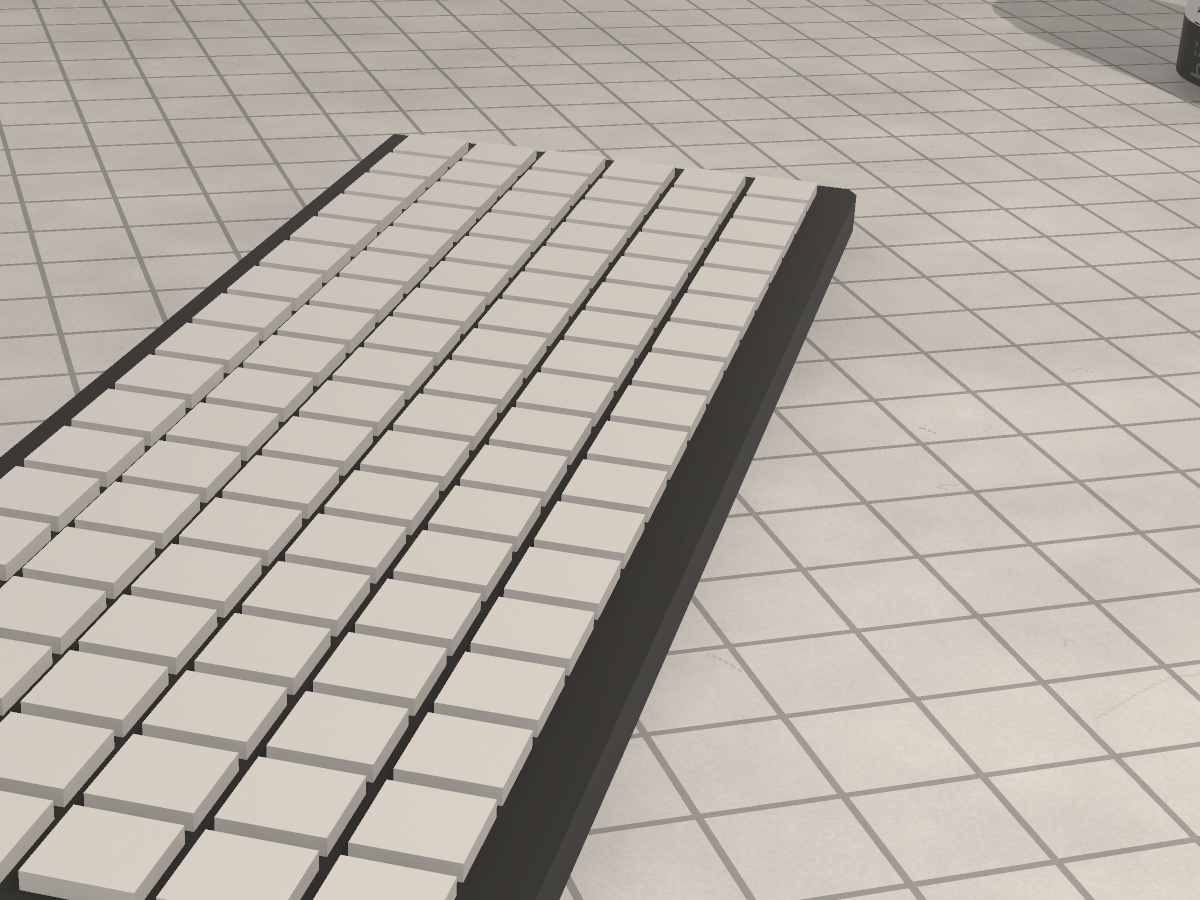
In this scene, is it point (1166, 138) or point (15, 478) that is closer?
point (15, 478)

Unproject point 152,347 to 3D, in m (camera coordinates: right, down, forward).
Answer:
(-0.092, -0.021, 0.455)

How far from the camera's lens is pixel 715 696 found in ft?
1.201

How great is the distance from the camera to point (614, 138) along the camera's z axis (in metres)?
0.663

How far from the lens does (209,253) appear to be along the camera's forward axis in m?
0.551

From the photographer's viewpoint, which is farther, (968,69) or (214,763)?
(968,69)

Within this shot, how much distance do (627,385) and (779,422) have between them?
4.0 centimetres

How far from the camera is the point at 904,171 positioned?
64.8 cm

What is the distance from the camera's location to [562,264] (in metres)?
0.506

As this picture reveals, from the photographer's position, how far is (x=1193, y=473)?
18.09 inches

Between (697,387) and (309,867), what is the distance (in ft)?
0.587

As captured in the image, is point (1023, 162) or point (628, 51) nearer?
point (1023, 162)

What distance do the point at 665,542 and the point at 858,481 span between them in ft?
0.244

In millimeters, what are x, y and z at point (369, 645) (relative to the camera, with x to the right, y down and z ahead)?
(-36, 30, 341)

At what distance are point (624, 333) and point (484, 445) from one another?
0.220 ft

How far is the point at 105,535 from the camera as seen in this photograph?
37.0 centimetres

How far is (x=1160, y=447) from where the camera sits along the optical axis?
47.1cm
